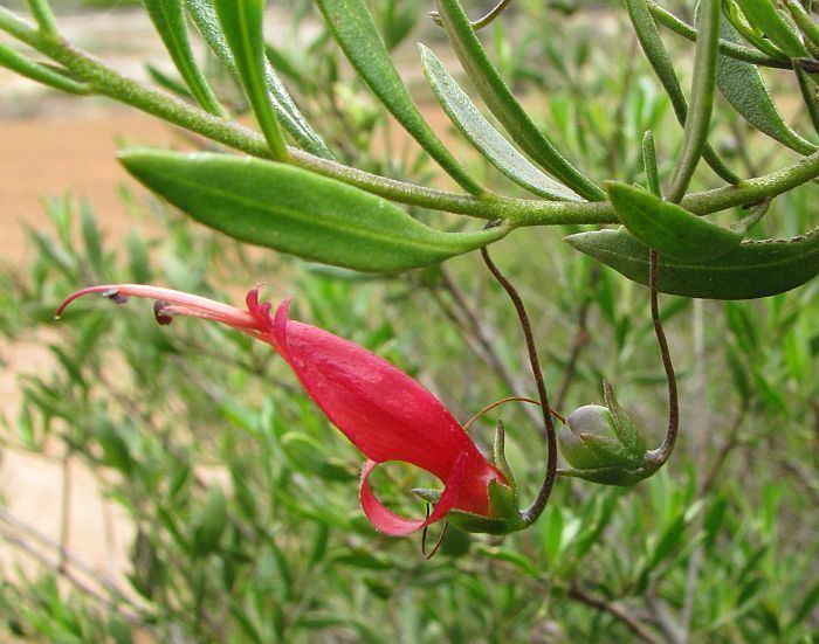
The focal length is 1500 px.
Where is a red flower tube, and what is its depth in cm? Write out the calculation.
Location: (351, 400)
Edges: (88, 288), (488, 491)
Size in pixels = √((488 - 88)² + (491 - 288)²) = 449 px
True size ≈ 3.1 cm
Depth = focal length × true size / size in pixels = 1500 × 3.1 / 449 = 10.4 cm
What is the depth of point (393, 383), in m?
0.104
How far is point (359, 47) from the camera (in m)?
0.094
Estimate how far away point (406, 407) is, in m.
0.104
